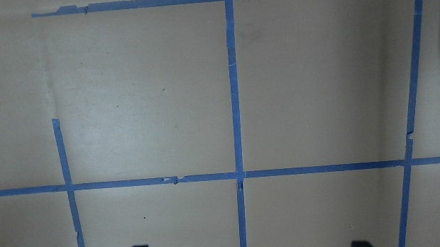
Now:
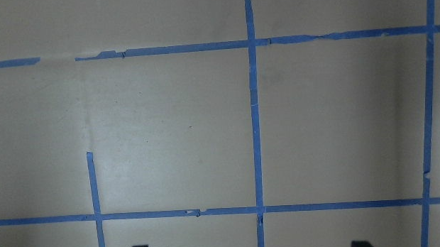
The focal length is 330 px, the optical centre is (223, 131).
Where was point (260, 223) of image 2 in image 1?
[240, 189]
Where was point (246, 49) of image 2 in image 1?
[223, 2]
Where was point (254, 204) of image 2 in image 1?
[233, 170]
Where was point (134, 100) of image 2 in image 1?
[101, 61]
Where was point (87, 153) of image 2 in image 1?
[53, 120]
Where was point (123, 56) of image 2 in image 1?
[85, 11]
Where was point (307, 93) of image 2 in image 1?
[289, 51]
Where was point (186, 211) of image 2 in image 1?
[163, 179]
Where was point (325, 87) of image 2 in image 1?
[307, 45]
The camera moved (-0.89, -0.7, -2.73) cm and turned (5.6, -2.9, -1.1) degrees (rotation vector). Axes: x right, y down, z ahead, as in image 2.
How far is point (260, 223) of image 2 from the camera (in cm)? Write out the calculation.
Match in image 1: (240, 189)
Lens distortion: small
Without the rotation = (240, 189) rotated by (-5.6, 2.9, 1.1) degrees = (256, 224)
Disparity in x = 256 - 260 = -4 px, too small to triangulate
Depth by eye: about 48.9 cm
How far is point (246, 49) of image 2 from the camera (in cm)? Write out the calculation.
Match in image 1: (223, 2)
Lens distortion: small
Without the rotation = (223, 2) rotated by (-5.6, 2.9, 1.1) degrees = (242, 38)
Disparity in y = 38 - 49 = -11 px
Pixels from centre = 38 - 131 = -93 px
Depth = (focal length * move down - pixels from centre * move ahead) / disparity = (330 * (-0.7) - (-93) * (-2.73)) / (-11) = (-231 - 253.89) / (-11) = -484.89 / (-11) = 44.1 cm
